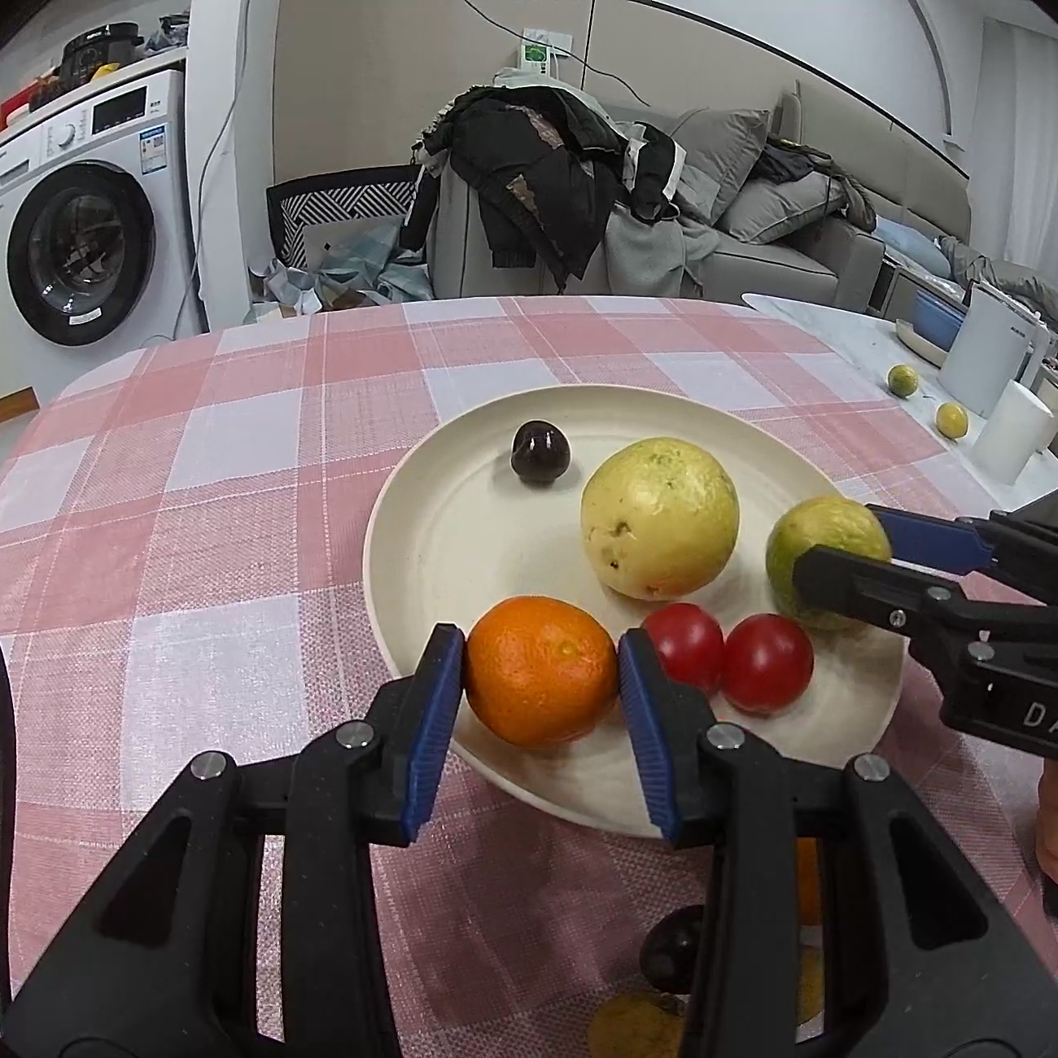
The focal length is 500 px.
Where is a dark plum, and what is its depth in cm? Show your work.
Position in the image: (541, 452)
Endpoints: (516, 431), (561, 476)
Apparent span = √((561 − 516)² + (476 − 431)²) = 64 px
Actual span ≈ 2.6 cm
Depth = focal length × actual span / apparent span = 500 × 2.6 / 64 = 20.3 cm
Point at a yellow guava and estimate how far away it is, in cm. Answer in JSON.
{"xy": [659, 518], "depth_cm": 14.0}
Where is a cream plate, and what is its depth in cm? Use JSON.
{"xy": [442, 522], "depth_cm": 18.5}
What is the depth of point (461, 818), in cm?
11.7
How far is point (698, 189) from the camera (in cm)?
110.7
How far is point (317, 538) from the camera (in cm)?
18.4
